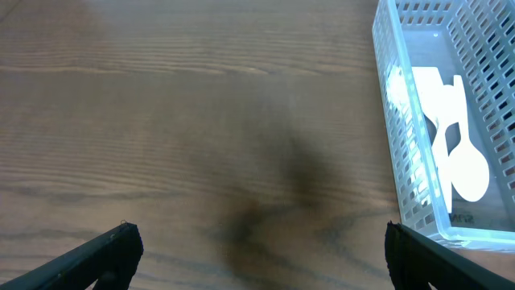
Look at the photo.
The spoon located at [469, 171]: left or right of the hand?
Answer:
Right
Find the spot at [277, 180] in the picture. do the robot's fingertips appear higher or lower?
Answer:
Lower
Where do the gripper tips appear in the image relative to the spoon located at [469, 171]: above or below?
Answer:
Below
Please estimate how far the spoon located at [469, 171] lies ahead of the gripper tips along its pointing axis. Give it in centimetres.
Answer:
16.2 centimetres
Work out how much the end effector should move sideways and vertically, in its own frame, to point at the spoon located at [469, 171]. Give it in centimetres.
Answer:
22.1 centimetres to the right / 7.2 centimetres down
